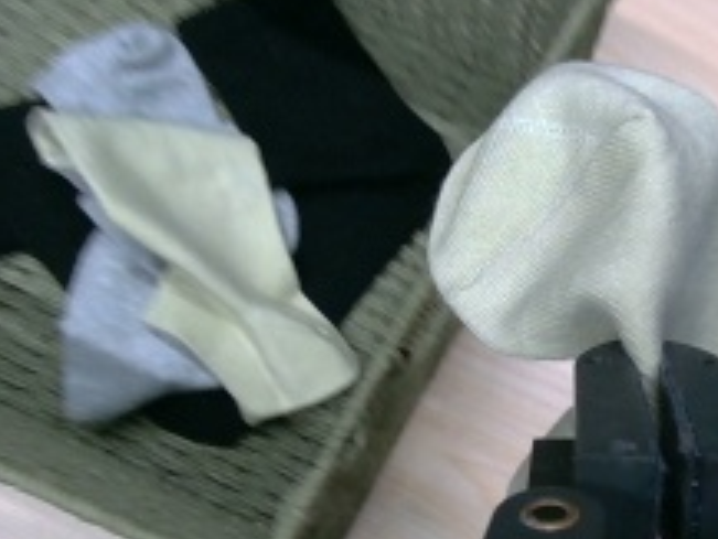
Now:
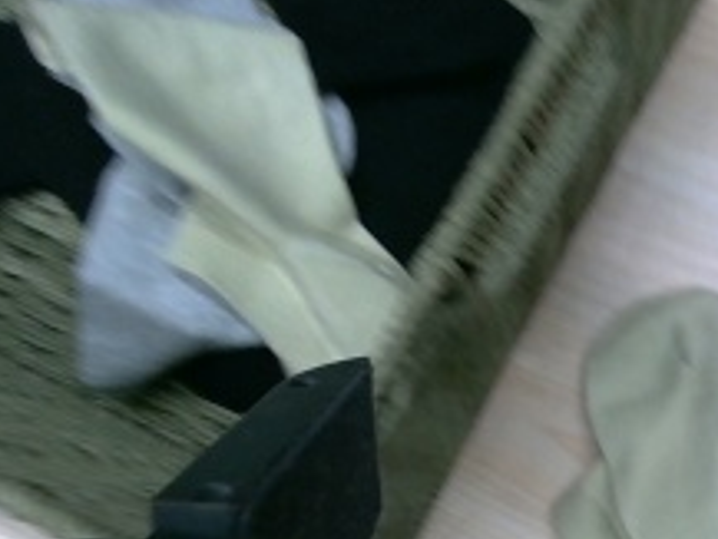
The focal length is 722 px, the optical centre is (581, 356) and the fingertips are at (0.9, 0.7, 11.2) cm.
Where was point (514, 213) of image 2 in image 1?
[437, 316]
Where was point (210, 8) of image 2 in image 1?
[177, 111]
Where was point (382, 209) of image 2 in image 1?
[319, 283]
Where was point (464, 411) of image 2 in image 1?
[387, 444]
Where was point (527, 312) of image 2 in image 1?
[435, 366]
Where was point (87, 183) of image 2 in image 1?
[69, 252]
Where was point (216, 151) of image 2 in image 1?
[191, 236]
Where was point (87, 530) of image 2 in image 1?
[143, 532]
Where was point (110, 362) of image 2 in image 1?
[91, 400]
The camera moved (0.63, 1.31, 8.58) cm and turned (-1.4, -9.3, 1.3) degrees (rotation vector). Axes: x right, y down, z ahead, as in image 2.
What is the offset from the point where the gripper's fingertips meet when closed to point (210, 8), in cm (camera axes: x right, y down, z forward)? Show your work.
Same point in image 1: (177, 111)
Lens distortion: small
Without the rotation = (177, 111) rotated by (1.4, 9.3, -1.3) degrees = (312, 117)
Disparity in y = 117 - 8 = 109 px
Pixels from centre = 117 - 356 = -239 px
Depth = (focal length * move down - pixels from centre * move ahead) / disparity = (722 * 1.31 - (-239) * 8.58) / 109 = (945.82 - (-2050.62)) / 109 = 2996.44 / 109 = 27.5 cm
Right of the camera ~ -14.3 cm
Down from the camera ~ -13.4 cm
From the fingertips = (right, down, depth) - fingertips = (-14.3, -13.4, 27.5) - (0.9, 0.7, 11.2) = (-15.2, -14.1, 16.3) cm
If I closed now, would that point be between the fingertips? no
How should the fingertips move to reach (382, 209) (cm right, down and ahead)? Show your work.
Same point in image 1: (319, 283)
Lens distortion: small
Without the rotation = (319, 283) rotated by (1.4, 9.3, -1.3) degrees = (443, 273)
Disparity in y = 273 - 209 = 64 px
Pixels from centre = 273 - 356 = -83 px
Depth = (focal length * move down - pixels from centre * move ahead) / disparity = (722 * 1.31 - (-83) * 8.58) / 64 = (945.82 - (-712.14)) / 64 = 1657.96 / 64 = 25.9 cm
Right of the camera = (x - centre x) * depth / focal length = (382 - 581) * 25.9 / 722 = -7.1 cm
Down from the camera = (y - centre y) * depth / focal length = (209 - 356) * 25.9 / 722 = -5.3 cm
From the fingertips = (right, down, depth) - fingertips = (-7.1, -5.3, 25.9) - (0.9, 0.7, 11.2) = (-8.0, -6.0, 14.7) cm
If I closed now, would that point be between the fingertips? no
